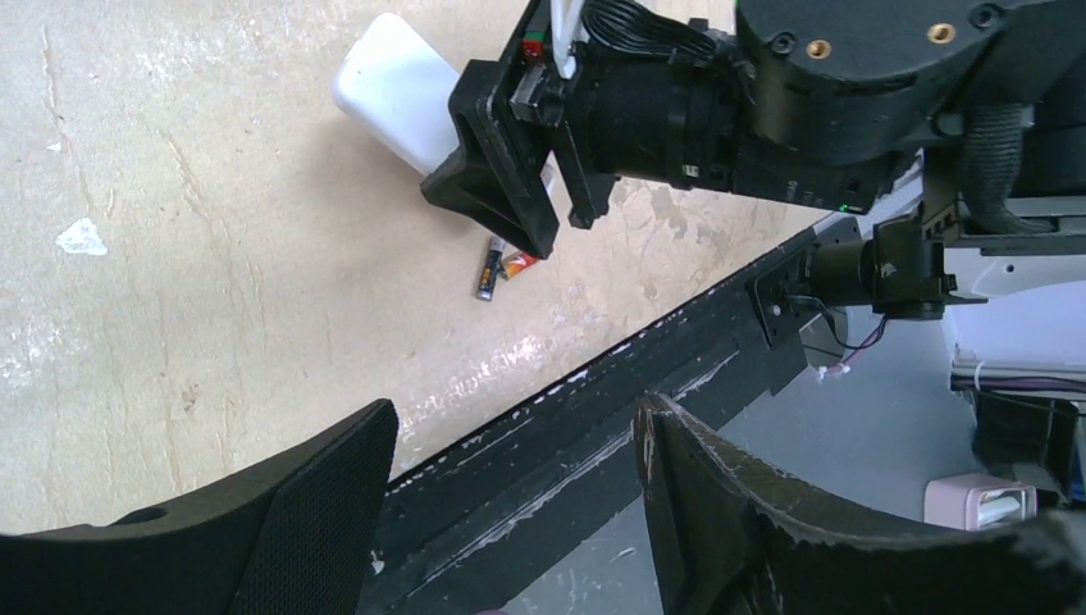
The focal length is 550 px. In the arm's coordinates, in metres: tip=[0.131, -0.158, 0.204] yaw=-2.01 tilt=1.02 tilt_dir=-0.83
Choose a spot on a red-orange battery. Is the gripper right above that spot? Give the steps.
Red-orange battery: pixel (510, 269)
Where the gripper would land: (351, 373)
Error right in the picture ≈ 0.098 m
Error up in the picture ≈ 0.067 m
Picture right, in the arm's axes = (cos(yaw), sin(yaw)) = (cos(-2.01), sin(-2.01)) = (-0.425, -0.905)
Picture up, in the arm's axes = (-sin(yaw), cos(yaw)) = (0.905, -0.425)
Move = error right × picture right + error up × picture up = 0.098 × (-0.425, -0.905) + 0.067 × (0.905, -0.425) = (0.019, -0.117) m
Goal = tip + move = (0.131, -0.158) + (0.019, -0.117) = (0.150, -0.275) m
Length of the move = √(0.019² + (-0.117)²) = 0.119 m
Lined up (within 0.02 m)? 0.119 ≥ 0.02, so no
